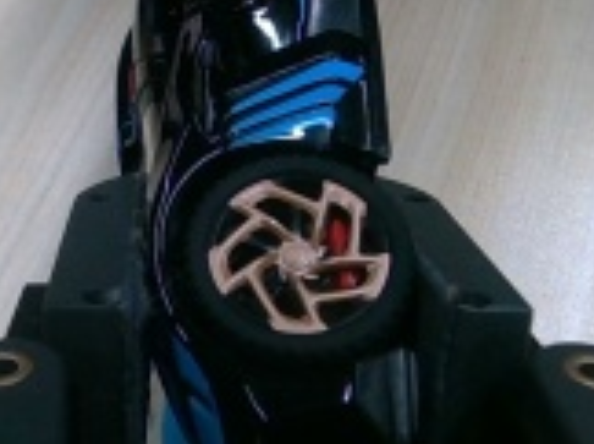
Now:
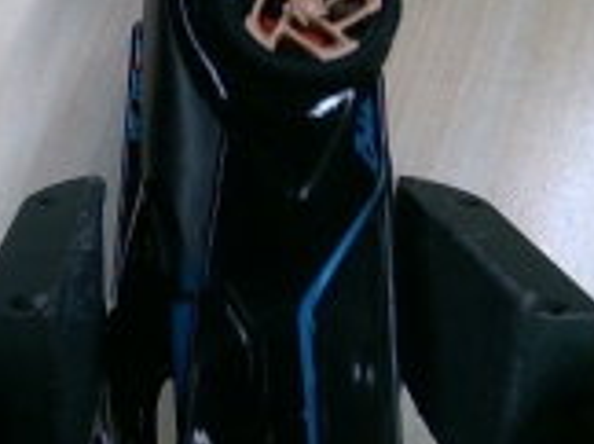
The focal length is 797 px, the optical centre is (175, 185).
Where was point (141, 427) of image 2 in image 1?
moved
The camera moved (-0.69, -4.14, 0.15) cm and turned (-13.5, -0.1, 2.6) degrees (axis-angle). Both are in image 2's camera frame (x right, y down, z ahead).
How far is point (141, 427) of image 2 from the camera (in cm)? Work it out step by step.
In image 1: it moved, so can't triangulate
Depth: about 8.6 cm
